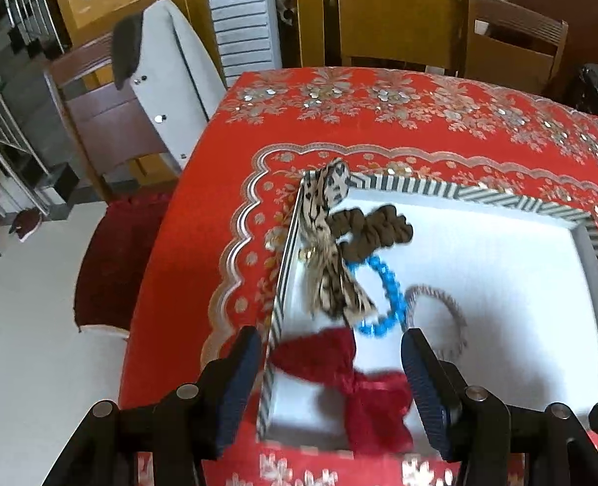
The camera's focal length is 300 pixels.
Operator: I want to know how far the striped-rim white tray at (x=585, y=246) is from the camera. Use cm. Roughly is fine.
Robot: 23 centimetres.
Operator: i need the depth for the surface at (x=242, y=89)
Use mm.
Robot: 458 millimetres.
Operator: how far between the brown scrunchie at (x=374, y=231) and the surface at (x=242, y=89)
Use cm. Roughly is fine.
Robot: 36 centimetres.
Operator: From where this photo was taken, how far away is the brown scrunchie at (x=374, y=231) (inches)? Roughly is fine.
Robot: 10 inches.
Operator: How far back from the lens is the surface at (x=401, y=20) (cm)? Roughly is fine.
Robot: 67 centimetres.
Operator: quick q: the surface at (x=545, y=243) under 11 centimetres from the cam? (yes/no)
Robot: No.
